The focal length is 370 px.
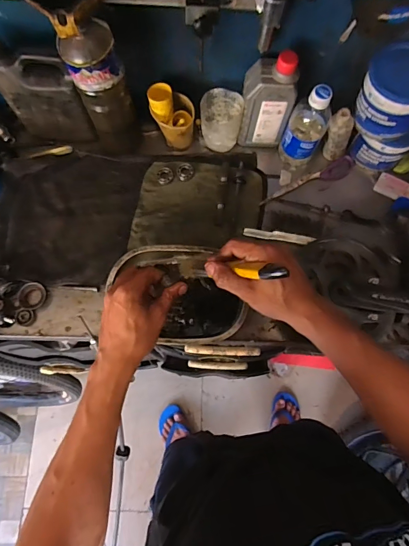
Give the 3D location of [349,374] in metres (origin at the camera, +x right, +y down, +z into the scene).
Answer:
(0.161, 0.113, 0.413)

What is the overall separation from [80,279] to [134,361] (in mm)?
244

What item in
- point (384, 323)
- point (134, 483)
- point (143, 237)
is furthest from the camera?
point (134, 483)

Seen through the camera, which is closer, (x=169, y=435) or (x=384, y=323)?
(x=384, y=323)

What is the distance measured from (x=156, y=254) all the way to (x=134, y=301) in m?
0.188

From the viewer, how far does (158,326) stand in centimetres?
45.0

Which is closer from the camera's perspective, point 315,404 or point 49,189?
point 49,189

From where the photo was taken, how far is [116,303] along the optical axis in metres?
0.438

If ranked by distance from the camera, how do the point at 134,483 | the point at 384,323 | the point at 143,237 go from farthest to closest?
the point at 134,483
the point at 143,237
the point at 384,323

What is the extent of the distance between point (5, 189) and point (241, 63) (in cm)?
45.5

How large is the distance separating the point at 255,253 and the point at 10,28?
1.640 feet

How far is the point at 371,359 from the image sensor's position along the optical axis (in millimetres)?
400

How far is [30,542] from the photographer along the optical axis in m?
0.333

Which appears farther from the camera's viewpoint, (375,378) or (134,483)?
(134,483)

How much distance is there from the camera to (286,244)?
64.5 cm

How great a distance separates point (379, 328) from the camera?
56.8 cm

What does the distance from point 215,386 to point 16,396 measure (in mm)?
700

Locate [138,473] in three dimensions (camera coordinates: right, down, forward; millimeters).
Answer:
(-236, 713, 1320)

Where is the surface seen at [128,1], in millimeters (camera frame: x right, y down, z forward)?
(-97, -346, 474)

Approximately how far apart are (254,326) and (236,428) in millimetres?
938

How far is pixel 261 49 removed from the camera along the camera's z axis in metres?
0.548

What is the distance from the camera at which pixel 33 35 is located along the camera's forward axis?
570mm

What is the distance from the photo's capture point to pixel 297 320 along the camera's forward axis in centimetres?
42.3
